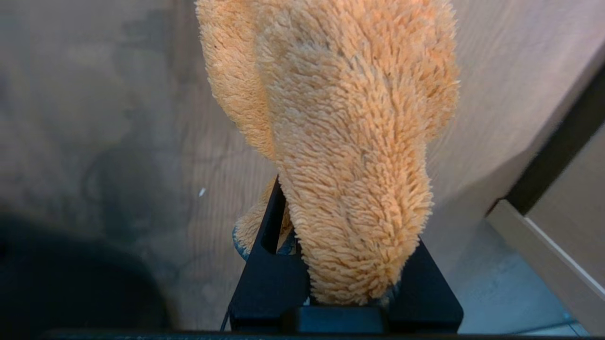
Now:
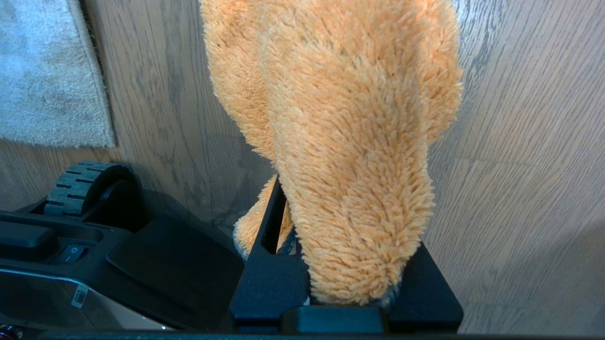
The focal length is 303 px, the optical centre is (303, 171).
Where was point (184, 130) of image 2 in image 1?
[19, 152]
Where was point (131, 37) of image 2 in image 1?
out of view
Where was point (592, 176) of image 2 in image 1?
[461, 149]
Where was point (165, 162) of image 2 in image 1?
[3, 193]
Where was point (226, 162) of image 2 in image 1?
[93, 182]
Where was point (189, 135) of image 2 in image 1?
[30, 157]
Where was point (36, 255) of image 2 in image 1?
out of view
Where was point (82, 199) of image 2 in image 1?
out of view
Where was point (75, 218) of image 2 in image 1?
out of view
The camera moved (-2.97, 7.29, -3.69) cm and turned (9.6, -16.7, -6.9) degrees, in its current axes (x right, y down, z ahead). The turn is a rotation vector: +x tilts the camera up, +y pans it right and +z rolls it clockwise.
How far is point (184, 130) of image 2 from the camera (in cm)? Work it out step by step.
In image 1: (19, 152)
Lens distortion: small
With the camera's turn undone = (19, 152) rotated by (-9.6, 16.7, 6.9) degrees = (153, 179)
Disparity in y = 179 - 130 = 49 px
Pixels from centre = 179 - 171 = 8 px
Depth = (focal length * move down - pixels from centre * move ahead) / disparity = (303 * 7.29 - 8 * (-3.69)) / 49 = (2208.87 - (-29.52)) / 49 = 2238.39 / 49 = 45.7 cm
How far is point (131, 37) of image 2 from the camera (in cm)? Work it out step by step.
In image 1: out of view, so can't triangulate
Estimated depth: about 40.1 cm
